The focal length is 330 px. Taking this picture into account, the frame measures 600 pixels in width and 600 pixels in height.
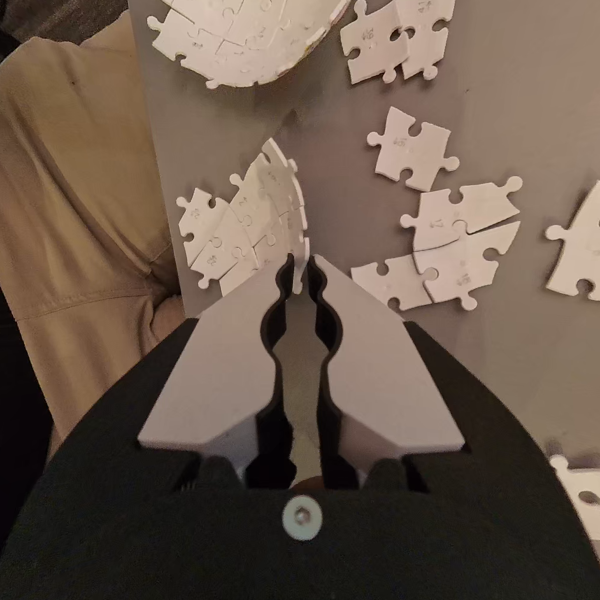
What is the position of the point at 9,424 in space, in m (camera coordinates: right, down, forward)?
(-0.194, 0.082, 0.226)

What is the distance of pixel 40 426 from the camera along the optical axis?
0.243 metres

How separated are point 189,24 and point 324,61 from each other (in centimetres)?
7.4

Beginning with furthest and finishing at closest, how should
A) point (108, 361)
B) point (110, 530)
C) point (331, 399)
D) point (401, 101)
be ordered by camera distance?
point (108, 361)
point (401, 101)
point (331, 399)
point (110, 530)

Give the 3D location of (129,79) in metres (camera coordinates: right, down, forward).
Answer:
(-0.133, -0.174, 0.255)

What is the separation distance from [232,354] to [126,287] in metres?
0.243

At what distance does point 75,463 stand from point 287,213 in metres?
0.118

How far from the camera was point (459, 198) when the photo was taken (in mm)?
138

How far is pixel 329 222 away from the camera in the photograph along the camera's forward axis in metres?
0.160

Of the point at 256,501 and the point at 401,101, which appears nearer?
the point at 256,501

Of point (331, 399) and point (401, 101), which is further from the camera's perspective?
point (401, 101)

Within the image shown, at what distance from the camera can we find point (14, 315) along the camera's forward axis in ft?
0.786

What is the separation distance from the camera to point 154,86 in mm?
196

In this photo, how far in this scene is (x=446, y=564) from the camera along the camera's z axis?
1.82 inches

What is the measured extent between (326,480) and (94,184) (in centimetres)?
26.9

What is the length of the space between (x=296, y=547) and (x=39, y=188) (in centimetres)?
31.7

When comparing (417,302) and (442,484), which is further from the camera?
(417,302)

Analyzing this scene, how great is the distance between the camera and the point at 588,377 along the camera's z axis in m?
0.125

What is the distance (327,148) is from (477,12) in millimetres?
78

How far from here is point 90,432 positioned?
0.066 metres

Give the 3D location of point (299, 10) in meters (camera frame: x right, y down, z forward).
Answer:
(0.000, -0.136, 0.151)

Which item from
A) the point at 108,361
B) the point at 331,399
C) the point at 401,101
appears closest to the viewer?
the point at 331,399

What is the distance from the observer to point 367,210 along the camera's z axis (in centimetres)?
15.3
